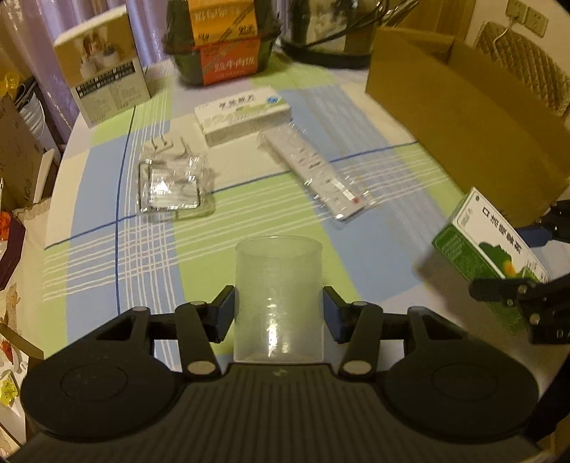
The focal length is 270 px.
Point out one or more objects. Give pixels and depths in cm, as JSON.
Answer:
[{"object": "wrapped remote", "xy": [317, 178], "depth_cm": 27.9}, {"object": "frosted plastic cup", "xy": [279, 296], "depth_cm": 13.8}, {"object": "orange label", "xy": [224, 36], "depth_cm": 32.8}, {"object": "white plug", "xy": [162, 146], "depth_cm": 28.6}, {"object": "open cardboard box", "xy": [467, 118], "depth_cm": 23.3}, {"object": "white medicine box", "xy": [244, 114], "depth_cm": 32.5}]

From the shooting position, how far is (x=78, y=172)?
1.028 feet

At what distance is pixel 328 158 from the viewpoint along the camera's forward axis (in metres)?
0.315

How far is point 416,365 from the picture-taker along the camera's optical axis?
0.183 ft

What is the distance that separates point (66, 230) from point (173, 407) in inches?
13.16

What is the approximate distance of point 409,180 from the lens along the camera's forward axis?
29.8 cm

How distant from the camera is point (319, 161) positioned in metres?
0.290

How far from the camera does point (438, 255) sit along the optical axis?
244mm

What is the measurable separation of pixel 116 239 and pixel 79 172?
16.4 centimetres

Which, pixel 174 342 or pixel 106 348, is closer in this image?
pixel 106 348

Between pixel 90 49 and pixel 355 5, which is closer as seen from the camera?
pixel 90 49

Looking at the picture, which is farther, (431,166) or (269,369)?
(431,166)

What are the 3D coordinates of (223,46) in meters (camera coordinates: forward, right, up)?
(0.346, -0.090, 0.287)

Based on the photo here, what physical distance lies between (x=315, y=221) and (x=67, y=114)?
1.620m

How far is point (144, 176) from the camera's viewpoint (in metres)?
0.250

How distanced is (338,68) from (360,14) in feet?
0.410

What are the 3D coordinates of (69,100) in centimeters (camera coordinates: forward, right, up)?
(101.3, -118.4, 71.5)

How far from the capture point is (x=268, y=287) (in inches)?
5.55
